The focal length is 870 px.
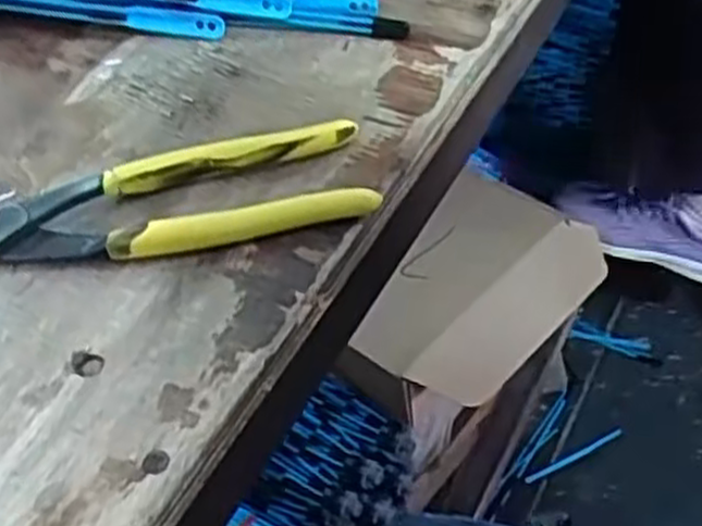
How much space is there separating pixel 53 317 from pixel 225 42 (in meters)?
0.186

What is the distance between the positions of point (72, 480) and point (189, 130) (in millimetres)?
176

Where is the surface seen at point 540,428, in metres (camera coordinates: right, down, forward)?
(0.252, 0.221, 1.155)

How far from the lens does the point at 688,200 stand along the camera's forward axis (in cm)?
101.2

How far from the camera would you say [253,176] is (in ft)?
1.227

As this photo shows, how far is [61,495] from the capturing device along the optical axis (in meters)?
0.280

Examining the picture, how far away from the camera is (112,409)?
0.300 metres

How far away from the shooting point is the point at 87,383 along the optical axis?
310 mm

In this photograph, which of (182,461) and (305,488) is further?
(305,488)

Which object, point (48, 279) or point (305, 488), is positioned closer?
point (48, 279)

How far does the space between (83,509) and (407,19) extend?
286 millimetres

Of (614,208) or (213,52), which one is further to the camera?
(614,208)

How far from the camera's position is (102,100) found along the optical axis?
420 mm

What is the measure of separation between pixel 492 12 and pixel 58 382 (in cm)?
27.7

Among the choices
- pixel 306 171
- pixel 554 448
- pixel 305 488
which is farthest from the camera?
pixel 554 448

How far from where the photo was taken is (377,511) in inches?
34.57

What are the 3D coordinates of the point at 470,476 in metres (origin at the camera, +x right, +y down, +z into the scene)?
(0.148, 0.263, 1.072)

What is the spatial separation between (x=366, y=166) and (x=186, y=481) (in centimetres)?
15.5

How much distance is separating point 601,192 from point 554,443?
337 millimetres

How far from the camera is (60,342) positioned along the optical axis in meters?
0.323

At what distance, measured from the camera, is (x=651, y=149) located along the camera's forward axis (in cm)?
137.6

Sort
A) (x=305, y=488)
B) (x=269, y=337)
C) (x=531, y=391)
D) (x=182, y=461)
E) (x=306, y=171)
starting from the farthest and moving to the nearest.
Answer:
(x=531, y=391) → (x=305, y=488) → (x=306, y=171) → (x=269, y=337) → (x=182, y=461)

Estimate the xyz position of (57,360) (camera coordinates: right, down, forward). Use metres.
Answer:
(-0.106, 0.035, 0.318)
